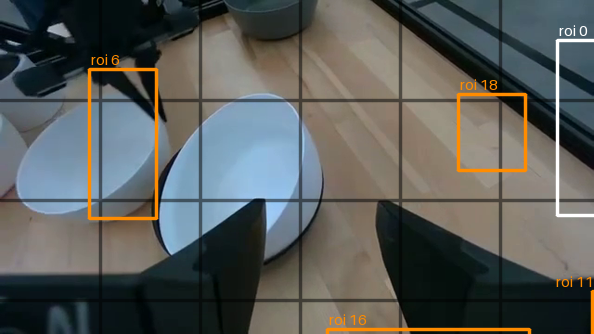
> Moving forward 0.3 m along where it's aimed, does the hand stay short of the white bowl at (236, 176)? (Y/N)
N
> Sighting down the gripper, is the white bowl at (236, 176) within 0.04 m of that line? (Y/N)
N
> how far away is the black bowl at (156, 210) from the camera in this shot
0.275 m
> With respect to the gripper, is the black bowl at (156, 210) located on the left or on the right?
left
